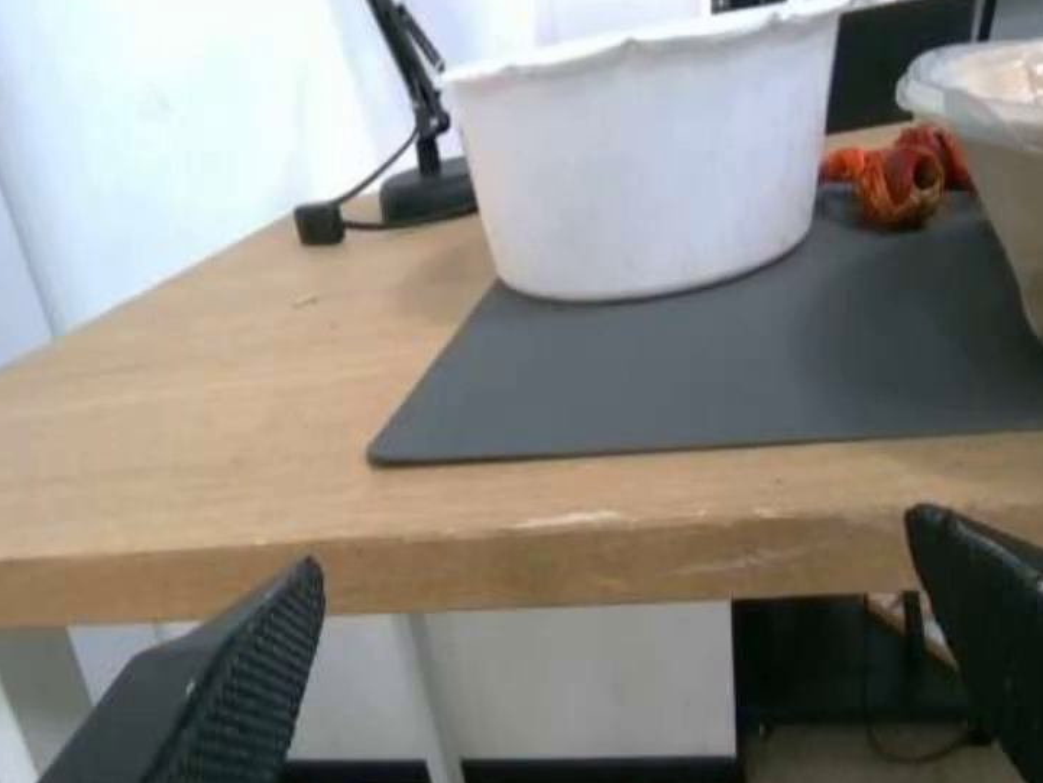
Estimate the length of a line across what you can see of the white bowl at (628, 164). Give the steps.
Real span: about 17.7 cm
Edges: (476, 193), (823, 129)
Apparent span = sqrt((823 - 476)^2 + (193 - 129)^2) = 353 px
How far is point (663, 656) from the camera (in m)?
1.04
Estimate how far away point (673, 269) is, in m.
0.34
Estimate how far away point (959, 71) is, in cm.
28.4
